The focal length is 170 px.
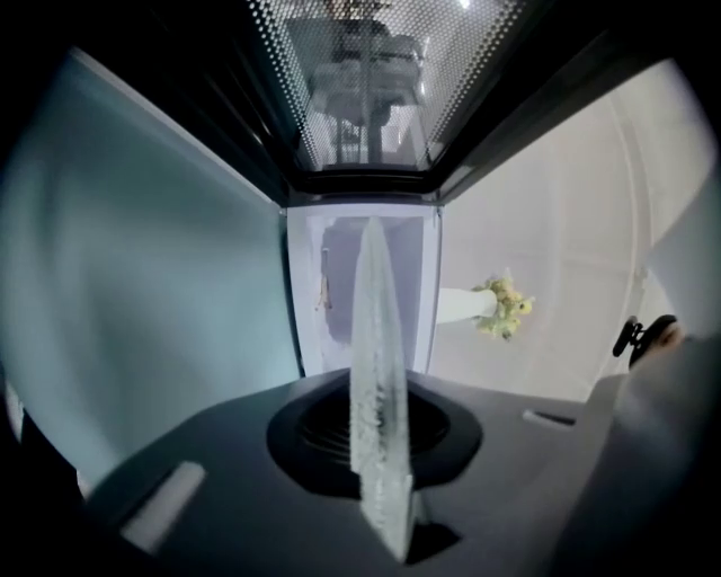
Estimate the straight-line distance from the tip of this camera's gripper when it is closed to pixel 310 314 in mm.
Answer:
182

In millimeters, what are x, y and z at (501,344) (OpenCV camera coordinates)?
(2443, 1023, 2434)

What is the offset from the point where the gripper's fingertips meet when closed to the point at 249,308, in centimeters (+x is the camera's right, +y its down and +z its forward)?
(-13.0, -3.0, 5.2)

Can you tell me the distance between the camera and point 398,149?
0.122 metres

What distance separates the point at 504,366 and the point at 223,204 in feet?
12.354

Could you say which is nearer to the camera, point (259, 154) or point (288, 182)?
point (259, 154)

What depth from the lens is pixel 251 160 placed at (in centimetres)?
10.3

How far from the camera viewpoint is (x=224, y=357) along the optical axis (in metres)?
0.117

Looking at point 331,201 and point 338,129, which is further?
point 331,201

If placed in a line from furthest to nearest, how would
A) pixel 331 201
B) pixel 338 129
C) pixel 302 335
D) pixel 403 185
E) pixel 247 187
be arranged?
pixel 302 335 → pixel 331 201 → pixel 403 185 → pixel 247 187 → pixel 338 129

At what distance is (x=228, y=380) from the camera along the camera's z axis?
0.381ft

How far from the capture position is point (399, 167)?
0.151 meters

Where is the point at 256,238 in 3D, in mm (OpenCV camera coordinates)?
(-123, -55, 172)

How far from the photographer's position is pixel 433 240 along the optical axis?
0.815ft

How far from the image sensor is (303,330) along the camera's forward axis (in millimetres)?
270

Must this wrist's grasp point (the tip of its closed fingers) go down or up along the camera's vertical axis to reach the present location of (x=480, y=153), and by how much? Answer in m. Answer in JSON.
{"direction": "up", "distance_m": 0.165}

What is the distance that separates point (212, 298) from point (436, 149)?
0.743ft

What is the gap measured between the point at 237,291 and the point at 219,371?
0.075m

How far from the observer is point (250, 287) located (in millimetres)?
165

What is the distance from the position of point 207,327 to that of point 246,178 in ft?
0.448

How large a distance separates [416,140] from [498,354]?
143.45 inches

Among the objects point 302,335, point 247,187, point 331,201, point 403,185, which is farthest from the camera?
point 302,335

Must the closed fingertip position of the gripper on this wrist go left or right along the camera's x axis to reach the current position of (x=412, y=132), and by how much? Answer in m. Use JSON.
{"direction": "right", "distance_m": 0.029}

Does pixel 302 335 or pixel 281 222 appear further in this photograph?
pixel 302 335

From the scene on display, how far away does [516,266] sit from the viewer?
2250 millimetres

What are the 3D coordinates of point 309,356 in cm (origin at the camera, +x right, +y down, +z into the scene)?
(-9.7, 12.5, 28.2)

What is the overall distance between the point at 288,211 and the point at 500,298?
0.524 meters
